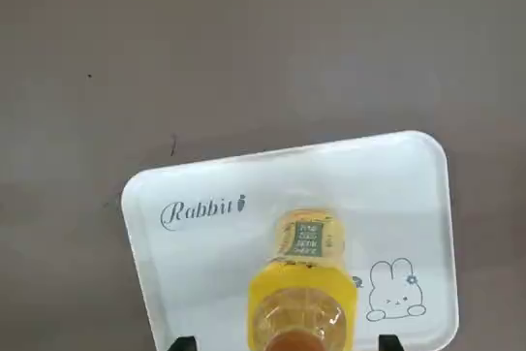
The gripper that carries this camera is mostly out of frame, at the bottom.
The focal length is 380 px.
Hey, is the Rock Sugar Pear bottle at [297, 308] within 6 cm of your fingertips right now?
Yep
